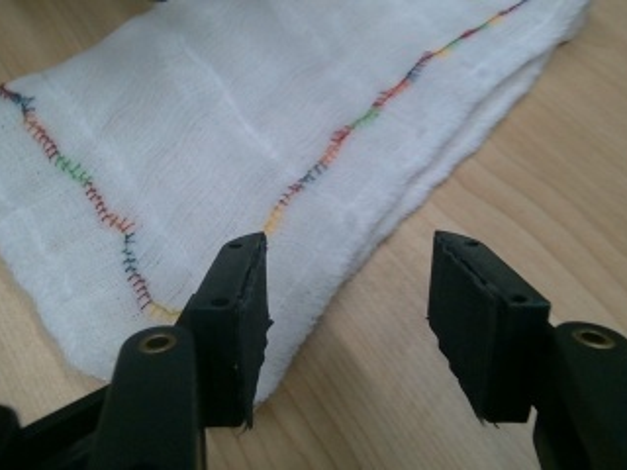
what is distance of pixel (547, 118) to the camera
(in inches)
7.4

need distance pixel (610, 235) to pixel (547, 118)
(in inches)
2.3

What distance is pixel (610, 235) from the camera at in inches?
6.5

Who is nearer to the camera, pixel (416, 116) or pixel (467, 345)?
pixel (467, 345)

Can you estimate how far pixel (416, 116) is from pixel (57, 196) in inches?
5.4

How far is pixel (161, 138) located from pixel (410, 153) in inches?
3.8

